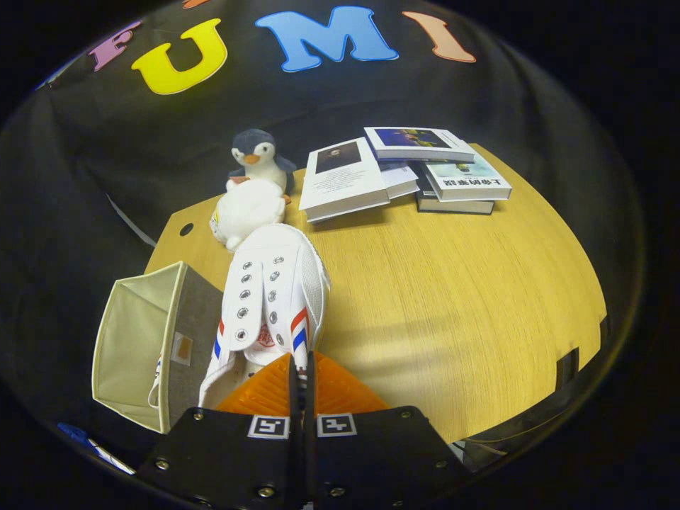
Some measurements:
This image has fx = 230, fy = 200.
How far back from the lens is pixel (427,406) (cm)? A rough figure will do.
24 centimeters.
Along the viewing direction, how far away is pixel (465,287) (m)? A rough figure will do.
0.34 meters.
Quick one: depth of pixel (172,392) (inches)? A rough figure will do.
6 inches.
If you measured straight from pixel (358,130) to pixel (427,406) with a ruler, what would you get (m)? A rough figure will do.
0.82 meters.
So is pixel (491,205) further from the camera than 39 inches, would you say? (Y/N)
N.
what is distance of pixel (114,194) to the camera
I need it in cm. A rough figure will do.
61 centimeters.
